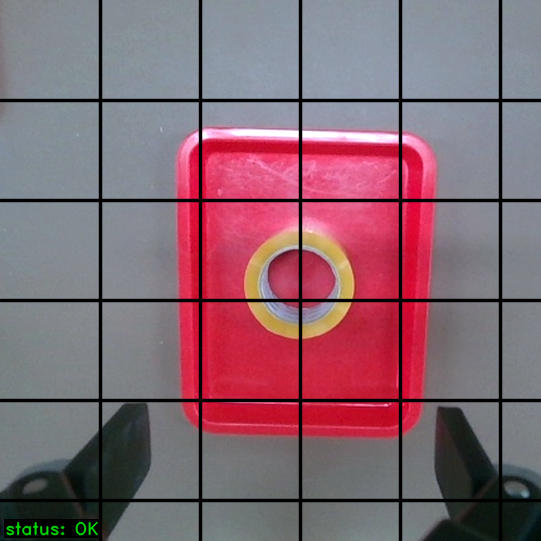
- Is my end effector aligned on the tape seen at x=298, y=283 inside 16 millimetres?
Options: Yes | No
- No
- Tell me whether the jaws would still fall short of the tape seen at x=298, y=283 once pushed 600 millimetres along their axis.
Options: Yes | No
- No
